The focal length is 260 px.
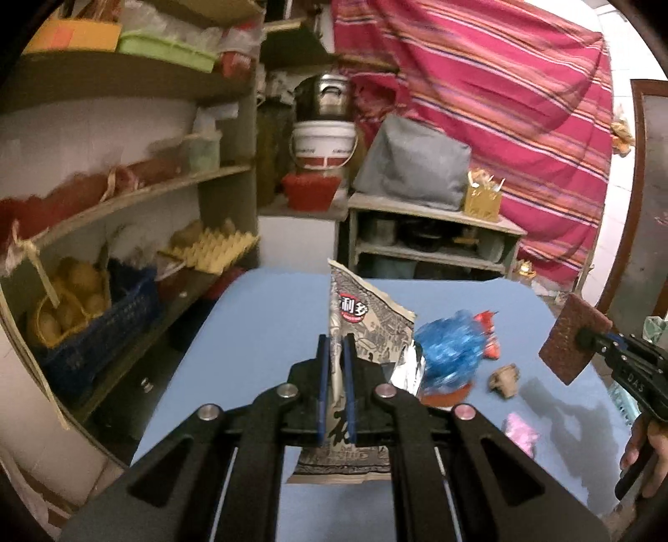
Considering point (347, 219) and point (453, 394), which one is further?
point (347, 219)

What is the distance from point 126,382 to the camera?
50.6 cm

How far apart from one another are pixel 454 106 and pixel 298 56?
0.820m

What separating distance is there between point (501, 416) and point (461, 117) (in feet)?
4.361

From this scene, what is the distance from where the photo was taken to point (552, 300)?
1.371m

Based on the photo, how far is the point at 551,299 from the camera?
1385mm

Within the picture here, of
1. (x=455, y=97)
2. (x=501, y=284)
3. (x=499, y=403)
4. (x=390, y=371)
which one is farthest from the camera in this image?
(x=455, y=97)

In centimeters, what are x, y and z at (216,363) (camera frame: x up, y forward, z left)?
(-13.0, 32.9, 17.2)

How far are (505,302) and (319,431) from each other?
57.3 centimetres

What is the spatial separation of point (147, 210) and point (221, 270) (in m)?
0.335

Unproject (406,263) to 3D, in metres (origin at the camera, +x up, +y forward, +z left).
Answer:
(0.054, 1.237, -0.353)

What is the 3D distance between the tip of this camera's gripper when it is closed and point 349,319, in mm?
18

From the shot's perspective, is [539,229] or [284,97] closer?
[284,97]

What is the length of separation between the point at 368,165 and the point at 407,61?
0.655 m

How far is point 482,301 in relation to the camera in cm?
48.3

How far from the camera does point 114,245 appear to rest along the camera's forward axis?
1.641 ft

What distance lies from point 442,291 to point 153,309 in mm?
651

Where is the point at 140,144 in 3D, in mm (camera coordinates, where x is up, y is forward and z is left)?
(389, 534, 583)

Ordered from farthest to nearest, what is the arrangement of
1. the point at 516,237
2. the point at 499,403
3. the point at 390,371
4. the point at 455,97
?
the point at 455,97
the point at 516,237
the point at 499,403
the point at 390,371

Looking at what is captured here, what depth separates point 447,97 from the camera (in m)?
0.984

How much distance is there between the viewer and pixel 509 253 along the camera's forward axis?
3.072 feet

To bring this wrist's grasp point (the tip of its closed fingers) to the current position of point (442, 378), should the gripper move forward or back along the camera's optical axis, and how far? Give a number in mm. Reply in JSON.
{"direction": "forward", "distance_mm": 99}

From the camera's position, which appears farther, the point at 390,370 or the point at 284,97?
the point at 284,97

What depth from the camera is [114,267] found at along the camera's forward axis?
19.48 inches

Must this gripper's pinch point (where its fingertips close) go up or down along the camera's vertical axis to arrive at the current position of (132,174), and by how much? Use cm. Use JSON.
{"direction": "up", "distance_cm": 26.0}

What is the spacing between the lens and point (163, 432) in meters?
0.214

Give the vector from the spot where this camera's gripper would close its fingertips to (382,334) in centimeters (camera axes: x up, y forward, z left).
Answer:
(0.1, 1.0, -2.7)
